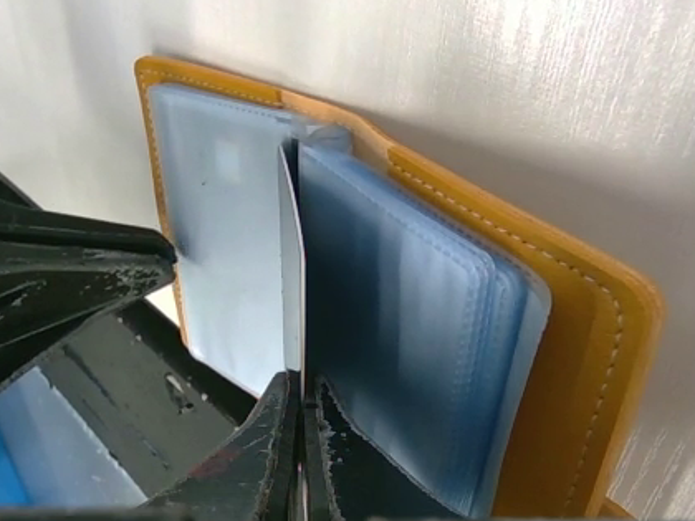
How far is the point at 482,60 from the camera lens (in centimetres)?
11.3

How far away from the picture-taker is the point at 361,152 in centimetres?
13.5

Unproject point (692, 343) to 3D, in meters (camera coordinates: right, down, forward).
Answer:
(0.054, 0.013, 0.103)

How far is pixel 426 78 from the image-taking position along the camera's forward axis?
0.123 m

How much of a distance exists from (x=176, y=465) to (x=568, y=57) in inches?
9.85

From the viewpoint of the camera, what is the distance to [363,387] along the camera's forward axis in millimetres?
136

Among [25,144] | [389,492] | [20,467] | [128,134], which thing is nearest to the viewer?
[389,492]

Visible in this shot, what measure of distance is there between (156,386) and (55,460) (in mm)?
277

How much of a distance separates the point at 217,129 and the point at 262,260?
35 mm

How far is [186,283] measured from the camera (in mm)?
203

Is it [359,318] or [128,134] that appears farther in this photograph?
[128,134]

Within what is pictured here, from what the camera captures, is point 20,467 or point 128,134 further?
point 20,467

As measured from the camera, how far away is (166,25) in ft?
0.586

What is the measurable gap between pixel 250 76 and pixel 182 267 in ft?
0.223

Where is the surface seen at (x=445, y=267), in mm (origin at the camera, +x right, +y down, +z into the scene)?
(16, 1, 108)

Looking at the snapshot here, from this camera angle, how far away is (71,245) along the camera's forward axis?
180 mm

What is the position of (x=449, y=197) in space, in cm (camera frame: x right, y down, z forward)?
(1.8, -1.1, 11.8)

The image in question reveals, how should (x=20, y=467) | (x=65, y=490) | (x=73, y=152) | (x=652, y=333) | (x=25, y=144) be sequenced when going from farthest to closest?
(x=20, y=467) → (x=65, y=490) → (x=25, y=144) → (x=73, y=152) → (x=652, y=333)

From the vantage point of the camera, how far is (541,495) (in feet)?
0.397

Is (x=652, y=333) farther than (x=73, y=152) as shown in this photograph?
No

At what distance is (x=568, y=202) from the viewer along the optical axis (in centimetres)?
11.1

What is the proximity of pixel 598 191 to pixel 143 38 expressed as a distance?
0.141m

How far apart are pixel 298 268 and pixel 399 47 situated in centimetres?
4.9
